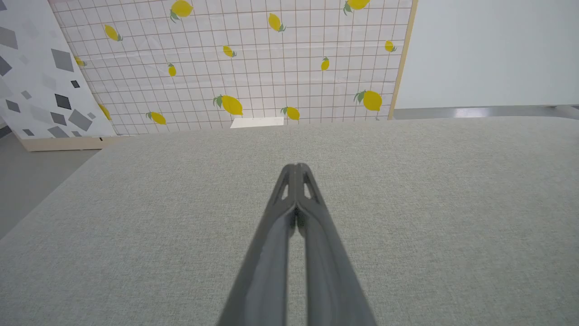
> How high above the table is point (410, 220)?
Around 0.000 meters.
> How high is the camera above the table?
Around 0.210 meters.
